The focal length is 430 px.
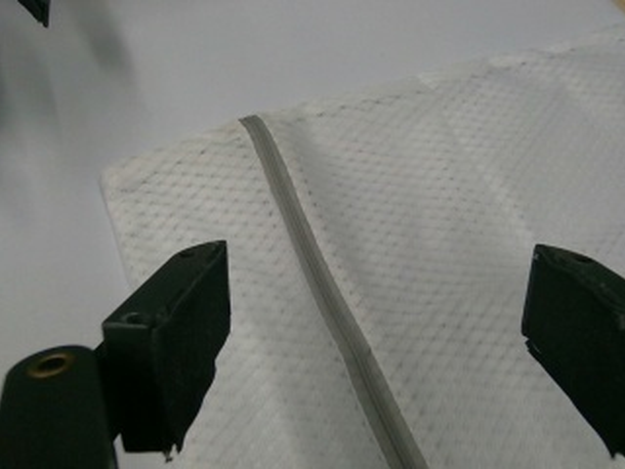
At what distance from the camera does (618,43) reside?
0.291 m

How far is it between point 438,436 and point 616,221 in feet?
0.514

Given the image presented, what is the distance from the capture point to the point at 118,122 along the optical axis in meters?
0.240

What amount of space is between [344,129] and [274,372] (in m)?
0.137

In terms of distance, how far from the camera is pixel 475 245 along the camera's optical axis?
0.703ft

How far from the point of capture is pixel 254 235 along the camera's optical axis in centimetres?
20.8

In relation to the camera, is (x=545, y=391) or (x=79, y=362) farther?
(x=545, y=391)

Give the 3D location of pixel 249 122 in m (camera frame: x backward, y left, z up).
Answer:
(-0.242, 0.036, 0.064)

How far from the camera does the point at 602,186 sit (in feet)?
0.775

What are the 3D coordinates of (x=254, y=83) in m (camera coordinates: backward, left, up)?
(-0.257, 0.034, 0.091)

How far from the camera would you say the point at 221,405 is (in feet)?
0.566

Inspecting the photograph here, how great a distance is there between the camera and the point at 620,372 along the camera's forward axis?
0.219 ft

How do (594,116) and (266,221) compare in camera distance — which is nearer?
(266,221)

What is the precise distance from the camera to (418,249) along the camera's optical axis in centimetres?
21.1

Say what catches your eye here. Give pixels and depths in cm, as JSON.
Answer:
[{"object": "zipper", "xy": [333, 301], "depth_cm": 19.6}]

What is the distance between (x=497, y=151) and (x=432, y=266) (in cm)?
8.8

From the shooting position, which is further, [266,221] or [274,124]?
[274,124]
